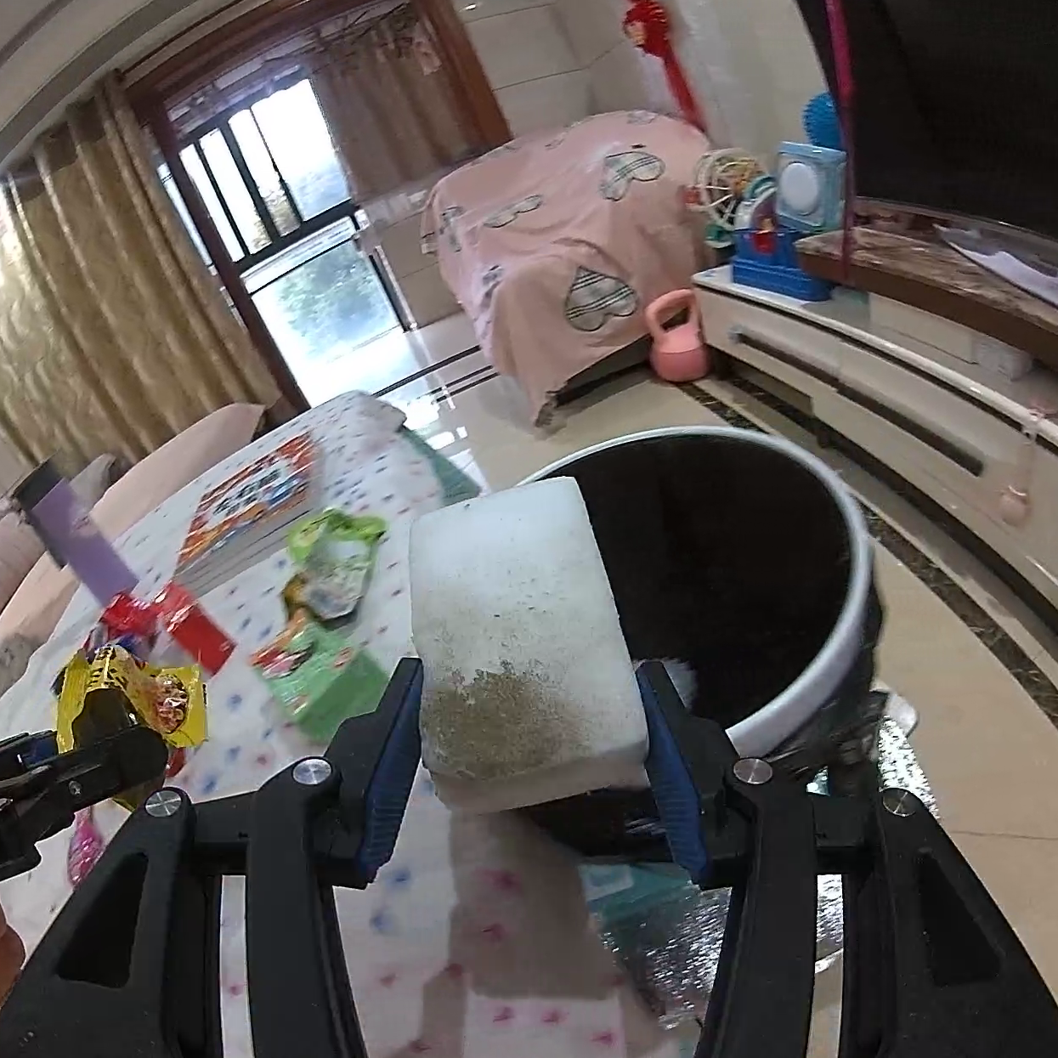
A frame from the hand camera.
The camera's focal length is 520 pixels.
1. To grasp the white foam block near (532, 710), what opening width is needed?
roughly 1.7 in
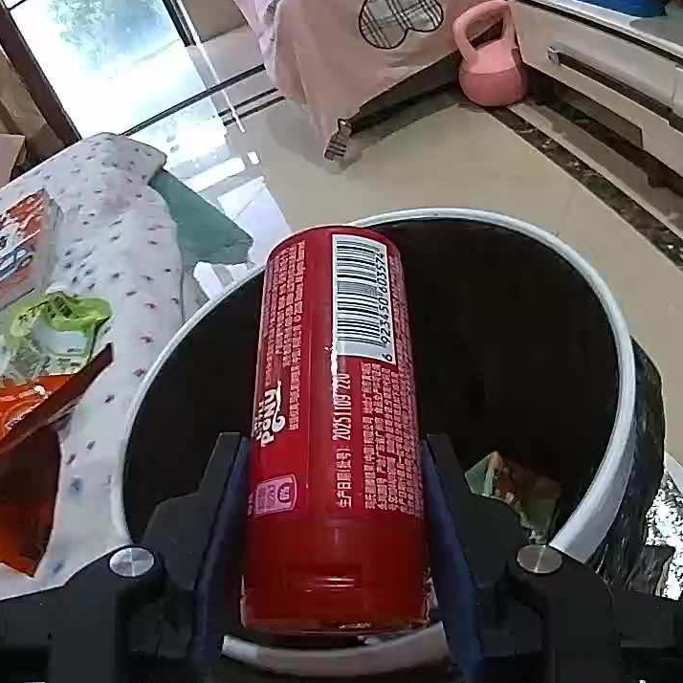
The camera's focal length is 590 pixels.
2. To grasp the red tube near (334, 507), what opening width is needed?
roughly 1.3 in
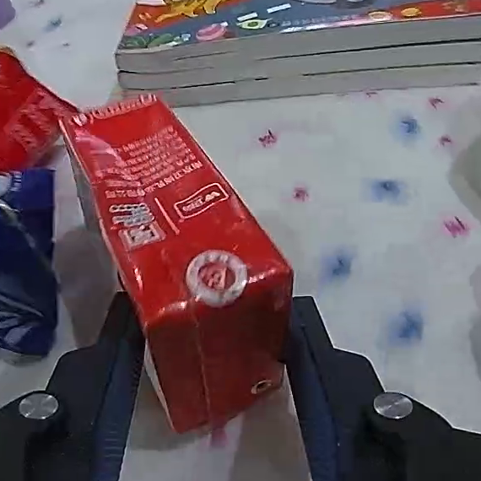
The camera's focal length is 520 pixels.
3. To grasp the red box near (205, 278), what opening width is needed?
roughly 1.2 in
